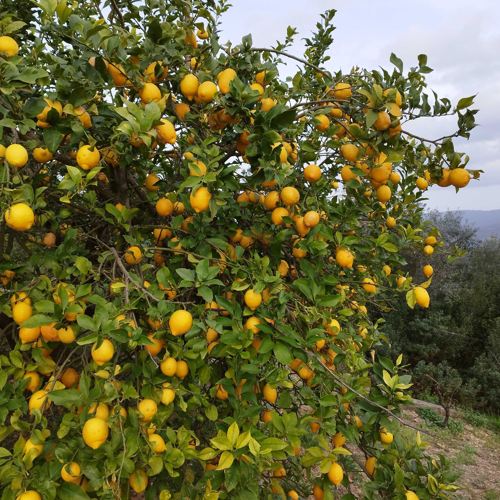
A gripper closing on the ripe lemon at (95, 432) needs an opening of about 0.07 m.
The estimated depth of the ripe lemon at (95, 432) from the camera is 1.16 m.
